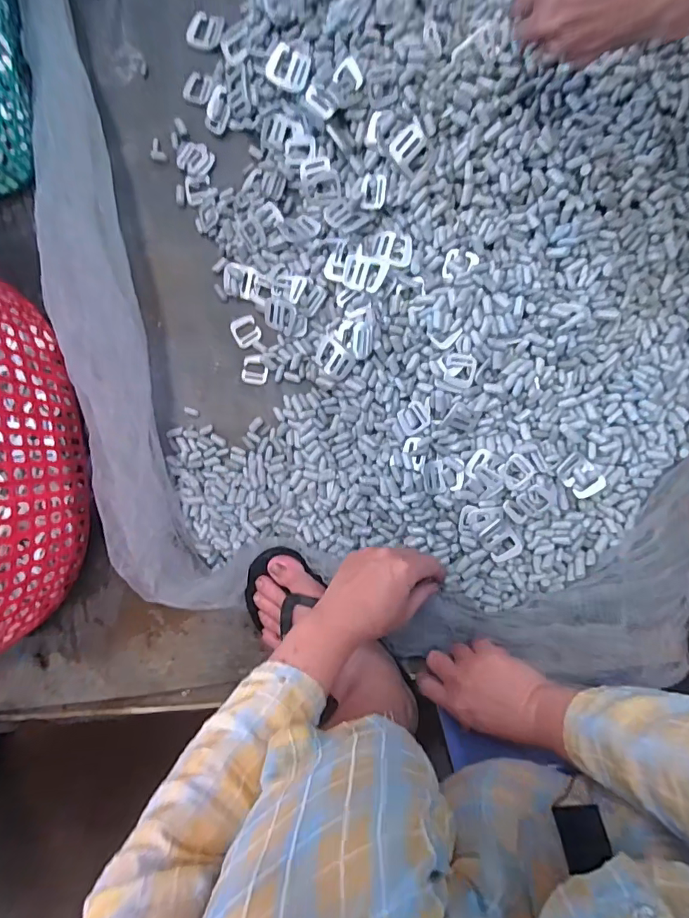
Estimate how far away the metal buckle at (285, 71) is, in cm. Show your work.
Endpoints: (268, 58), (308, 79)
Physical span ≈ 4.6 cm
Apparent span = √((308 − 268)² + (79 − 58)²) = 45 px
Focal length ≈ 480 px
Distance = focal length × physical span ÷ apparent span = 480 × 4.6 ÷ 45 = 49.1 cm
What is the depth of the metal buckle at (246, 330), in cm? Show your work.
Endpoints: (241, 316), (257, 348)
Physical span ≈ 4.0 cm
Apparent span = √((257 − 241)² + (348 − 316)²) = 36 px
Distance = focal length × physical span ÷ apparent span = 480 × 4.0 ÷ 36 = 53.3 cm
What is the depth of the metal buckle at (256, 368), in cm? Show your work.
Endpoints: (254, 354), (254, 385)
Physical span ≈ 3.5 cm
Apparent span = 385 − 354 = 31 px
Distance = focal length × physical span ÷ apparent span = 480 × 3.5 ÷ 31 = 54.2 cm
